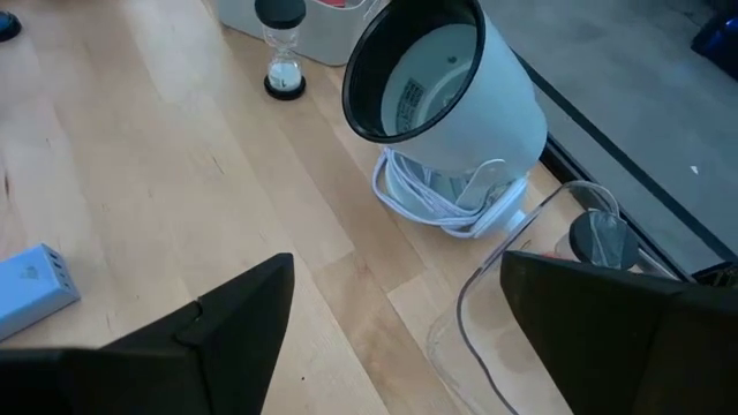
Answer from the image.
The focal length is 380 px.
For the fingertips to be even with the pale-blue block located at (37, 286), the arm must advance 13 centimetres.
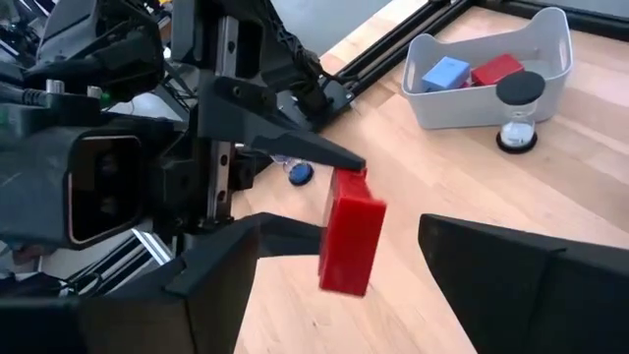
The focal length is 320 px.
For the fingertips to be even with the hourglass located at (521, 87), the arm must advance 27 centimetres.
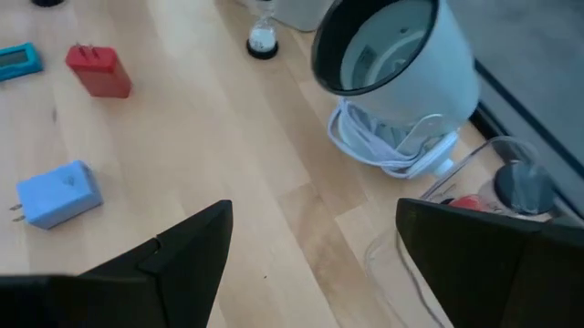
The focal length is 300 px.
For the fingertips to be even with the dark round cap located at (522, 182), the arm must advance 13 centimetres.
